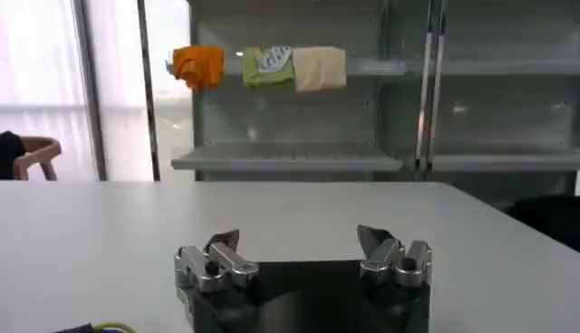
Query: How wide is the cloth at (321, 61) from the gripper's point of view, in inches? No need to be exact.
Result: I'd say 7 in.
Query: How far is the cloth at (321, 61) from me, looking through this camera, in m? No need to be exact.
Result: Its depth is about 1.10 m.
